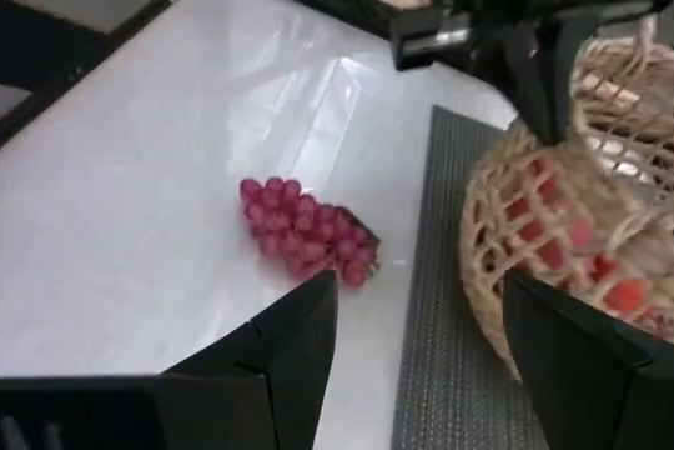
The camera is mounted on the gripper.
(1) what sideways move puts the gripper in line with the basket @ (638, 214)?
1: right by 122 millimetres 2: left by 122 millimetres
Solution: 1: right by 122 millimetres
(2) How much more forward travel do the fingers need to be level with the basket?
1: 109 millimetres 2: 38 millimetres 3: 23 millimetres 4: 65 millimetres
Solution: 1: 109 millimetres
